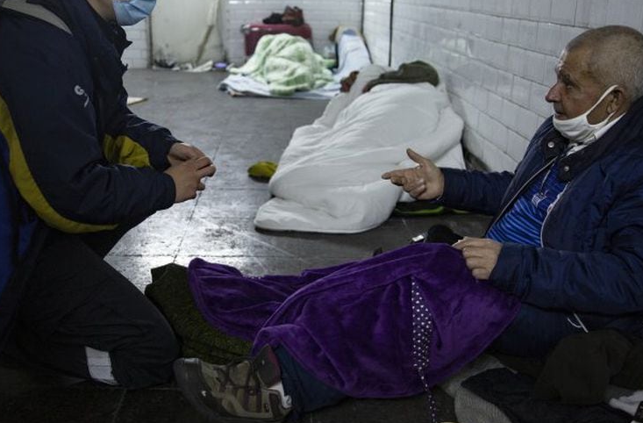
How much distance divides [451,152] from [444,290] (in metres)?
2.50

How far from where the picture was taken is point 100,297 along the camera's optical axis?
6.60 ft

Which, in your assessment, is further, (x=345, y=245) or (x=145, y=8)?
(x=345, y=245)

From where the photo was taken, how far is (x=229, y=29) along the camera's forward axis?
10.8 metres

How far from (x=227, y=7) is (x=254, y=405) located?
9.60 meters

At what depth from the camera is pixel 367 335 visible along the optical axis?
1.93 m

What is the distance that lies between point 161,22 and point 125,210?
9.41 metres

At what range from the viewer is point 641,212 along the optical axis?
183 centimetres

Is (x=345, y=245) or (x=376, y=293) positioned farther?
(x=345, y=245)

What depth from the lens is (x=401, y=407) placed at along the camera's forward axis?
2.06 meters

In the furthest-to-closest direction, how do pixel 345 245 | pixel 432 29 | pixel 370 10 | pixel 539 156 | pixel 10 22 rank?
pixel 370 10 → pixel 432 29 → pixel 345 245 → pixel 539 156 → pixel 10 22

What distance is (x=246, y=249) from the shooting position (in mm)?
3313

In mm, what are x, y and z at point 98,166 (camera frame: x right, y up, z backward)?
(-614, 124, -1874)

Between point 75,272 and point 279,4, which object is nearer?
point 75,272

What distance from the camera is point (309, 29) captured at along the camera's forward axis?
10.2m

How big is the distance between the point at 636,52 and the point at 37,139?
1.57 metres

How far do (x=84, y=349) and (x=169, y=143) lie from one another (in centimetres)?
81

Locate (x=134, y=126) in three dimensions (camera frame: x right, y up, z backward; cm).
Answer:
(-69, 31, -251)

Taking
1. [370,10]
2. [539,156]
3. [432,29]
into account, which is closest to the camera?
[539,156]

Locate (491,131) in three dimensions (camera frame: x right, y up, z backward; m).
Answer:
(1.00, 0.47, -4.18)

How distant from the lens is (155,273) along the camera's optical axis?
2.43 m

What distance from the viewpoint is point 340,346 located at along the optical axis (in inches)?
75.5

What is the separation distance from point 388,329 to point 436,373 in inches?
8.1
